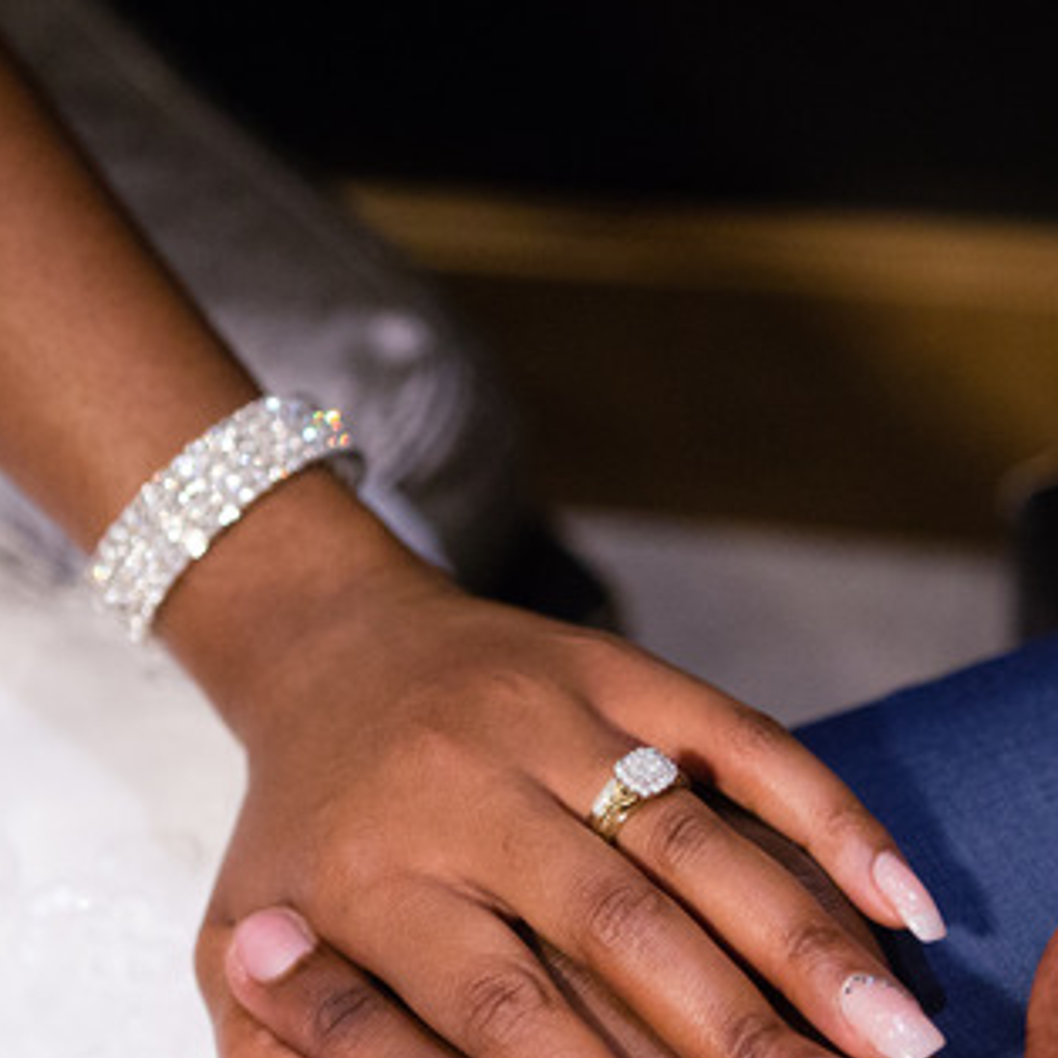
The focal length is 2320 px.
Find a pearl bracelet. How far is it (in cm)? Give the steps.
Location: (210, 500)
Edge pixels: (96, 591), (338, 412)
Apparent size = √((338 − 96)² + (591 − 412)²) = 301 px
Real size ≈ 5.9 cm
Distance from the camera = focal length × real size ÷ apparent size = 2320 × 5.9 ÷ 301 = 45.5 cm
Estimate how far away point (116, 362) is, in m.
0.455
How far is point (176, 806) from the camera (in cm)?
44.9
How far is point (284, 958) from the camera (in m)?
0.407
